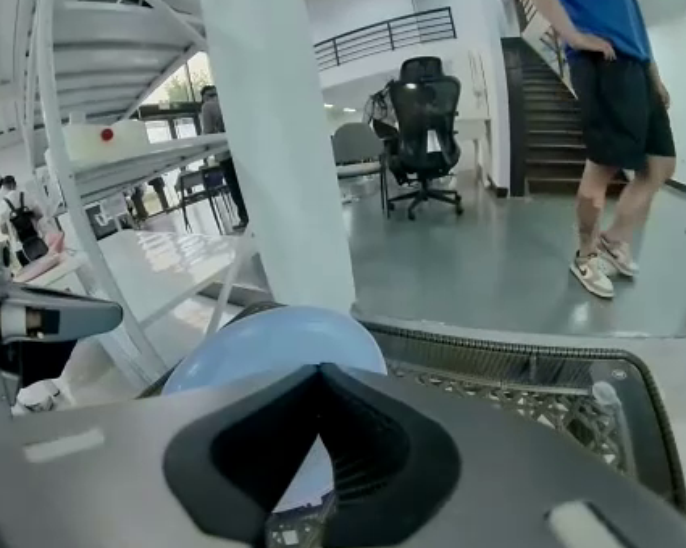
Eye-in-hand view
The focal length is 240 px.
In the actual world, the plate at (x=276, y=334) is how far from pixel (x=330, y=200) (mm)? No need to be exact.
552 mm.
Quick one: depth of the plate at (x=276, y=334) (mm)? No need to be exact.
338 mm.
Estimate how far from the lens pixel (x=267, y=224) is. Use mm. No need to be exact.
693 mm.
Depth estimate for pixel (x=249, y=228), please. Use mm. No need to be exact.
774 mm.
If you stretched a string from pixel (x=394, y=42) straight to pixel (x=249, y=228), how long would it be (mm)? No need to be exact.
6027 mm.
I need the actual distance from pixel (x=449, y=268) to pixel (x=154, y=360), not the on-screen one. Use mm. No need to be exact.
1231 mm.
Pixel (x=154, y=360) or pixel (x=394, y=42), farther from camera?
Pixel (x=394, y=42).
How far from the camera would you say pixel (x=433, y=350) is (mm)? No need to be exact.
312 mm.
